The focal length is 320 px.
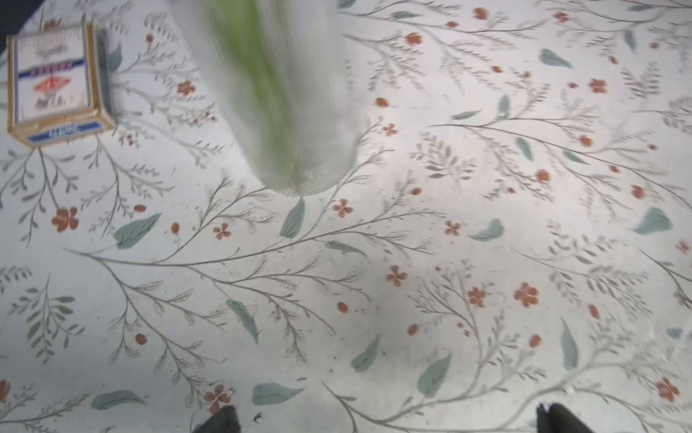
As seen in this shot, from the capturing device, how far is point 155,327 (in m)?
0.221

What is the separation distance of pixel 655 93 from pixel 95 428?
484 mm

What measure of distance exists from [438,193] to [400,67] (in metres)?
0.119

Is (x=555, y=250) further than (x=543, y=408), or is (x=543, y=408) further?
(x=555, y=250)

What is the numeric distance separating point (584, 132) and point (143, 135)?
1.181 ft

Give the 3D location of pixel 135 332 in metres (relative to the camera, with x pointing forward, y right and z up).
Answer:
(0.221, -0.133, -0.071)

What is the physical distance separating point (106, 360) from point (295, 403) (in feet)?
0.398

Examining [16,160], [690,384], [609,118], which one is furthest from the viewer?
[16,160]

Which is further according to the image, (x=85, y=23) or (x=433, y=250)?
(x=85, y=23)

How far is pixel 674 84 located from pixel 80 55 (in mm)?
506

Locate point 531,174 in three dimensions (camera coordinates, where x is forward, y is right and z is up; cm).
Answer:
(24.1, 15.0, 3.2)

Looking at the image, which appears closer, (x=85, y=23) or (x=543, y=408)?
(x=543, y=408)

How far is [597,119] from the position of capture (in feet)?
0.835

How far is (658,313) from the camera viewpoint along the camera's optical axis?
193mm

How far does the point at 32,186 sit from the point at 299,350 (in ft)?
0.748

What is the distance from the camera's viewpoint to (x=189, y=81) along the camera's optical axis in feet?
0.973

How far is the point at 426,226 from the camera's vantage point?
23.2 cm

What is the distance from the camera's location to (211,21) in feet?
0.486

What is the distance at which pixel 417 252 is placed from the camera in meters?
0.225

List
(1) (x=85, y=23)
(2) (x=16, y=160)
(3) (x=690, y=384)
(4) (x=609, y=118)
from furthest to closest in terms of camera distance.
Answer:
1. (1) (x=85, y=23)
2. (2) (x=16, y=160)
3. (4) (x=609, y=118)
4. (3) (x=690, y=384)

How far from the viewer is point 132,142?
277mm

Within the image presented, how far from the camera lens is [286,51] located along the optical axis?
0.543 ft

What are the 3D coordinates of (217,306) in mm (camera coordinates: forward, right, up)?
(223, -83, -57)
